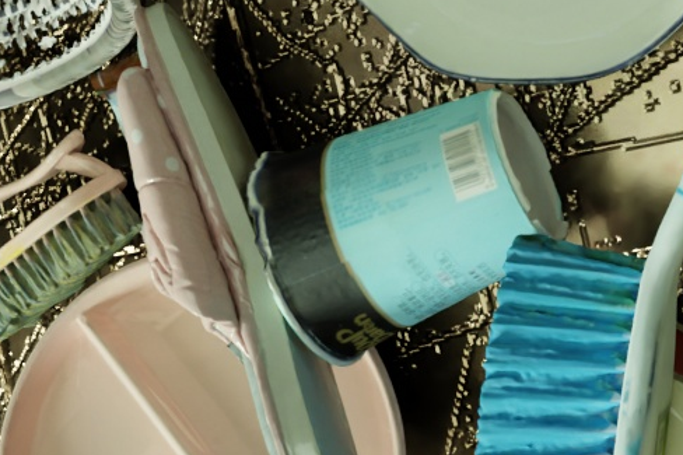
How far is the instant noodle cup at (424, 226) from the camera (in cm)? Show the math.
Endpoints: (266, 269), (554, 185)
True size ≈ 13.9 cm
Size in the image = √((554 - 266)² + (269 - 185)²) = 300 px
Focal length ≈ 1280 px
Depth = focal length · true size / size in the image = 1280 · 13.9 / 300 = 59.3 cm
